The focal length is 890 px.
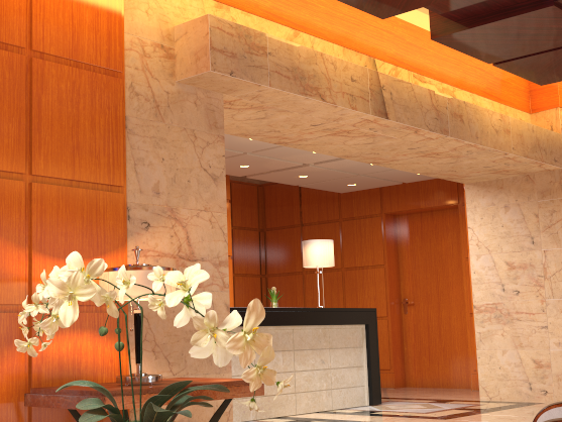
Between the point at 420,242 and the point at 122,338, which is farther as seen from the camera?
the point at 420,242

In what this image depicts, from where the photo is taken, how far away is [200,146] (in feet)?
21.9

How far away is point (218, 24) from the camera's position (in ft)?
21.2

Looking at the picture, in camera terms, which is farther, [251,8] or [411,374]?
[411,374]

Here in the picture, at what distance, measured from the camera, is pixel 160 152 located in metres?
6.35

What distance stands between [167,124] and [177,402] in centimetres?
427

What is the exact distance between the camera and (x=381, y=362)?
14.0 m

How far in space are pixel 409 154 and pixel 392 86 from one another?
5.40 ft

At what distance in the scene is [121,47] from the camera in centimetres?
611

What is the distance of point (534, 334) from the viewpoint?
11.1 m

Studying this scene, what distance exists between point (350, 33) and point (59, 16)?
3.45 meters

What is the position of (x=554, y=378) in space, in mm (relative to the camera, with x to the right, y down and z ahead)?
(3214, 1973, 10955)

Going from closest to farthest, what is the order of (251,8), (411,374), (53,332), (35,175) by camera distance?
(53,332)
(35,175)
(251,8)
(411,374)

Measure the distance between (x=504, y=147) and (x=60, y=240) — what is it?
5.84 metres

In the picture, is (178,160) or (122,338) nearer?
(122,338)

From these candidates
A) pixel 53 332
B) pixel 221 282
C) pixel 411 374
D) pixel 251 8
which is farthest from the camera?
pixel 411 374

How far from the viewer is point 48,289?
7.04 ft

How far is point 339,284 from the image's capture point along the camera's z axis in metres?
14.6

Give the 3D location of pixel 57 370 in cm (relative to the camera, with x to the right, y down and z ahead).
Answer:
(-137, 98, 539)

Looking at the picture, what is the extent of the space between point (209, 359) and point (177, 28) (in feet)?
8.04

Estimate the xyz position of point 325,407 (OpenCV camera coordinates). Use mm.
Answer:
(488, 2193, 10112)

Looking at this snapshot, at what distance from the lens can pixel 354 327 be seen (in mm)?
10683

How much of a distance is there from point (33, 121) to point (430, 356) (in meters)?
9.65
